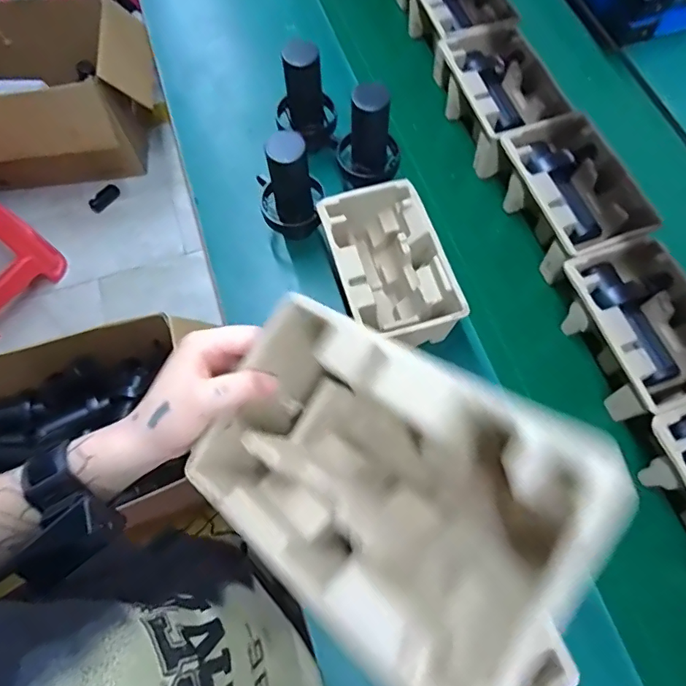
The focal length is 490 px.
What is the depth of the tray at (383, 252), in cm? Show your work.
Edges: (363, 187), (433, 343)
Actual size ≈ 24.1 cm
Apparent size = √((433 - 363)² + (343 - 187)²) = 171 px
Depth = focal length · actual size / apparent size = 490 · 24.1 / 171 = 69.1 cm
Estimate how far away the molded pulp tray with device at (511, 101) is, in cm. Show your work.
Edges: (515, 27), (481, 178)
Actual size ≈ 25.8 cm
Apparent size = √((515 - 481)² + (178 - 27)²) = 155 px
Depth = focal length · actual size / apparent size = 490 · 25.8 / 155 = 81.6 cm
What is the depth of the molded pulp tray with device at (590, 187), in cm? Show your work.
Edges: (533, 123), (605, 245)
Actual size ≈ 21.3 cm
Apparent size = √((605 - 533)² + (245 - 123)²) = 142 px
Depth = focal length · actual size / apparent size = 490 · 21.3 / 142 = 73.5 cm
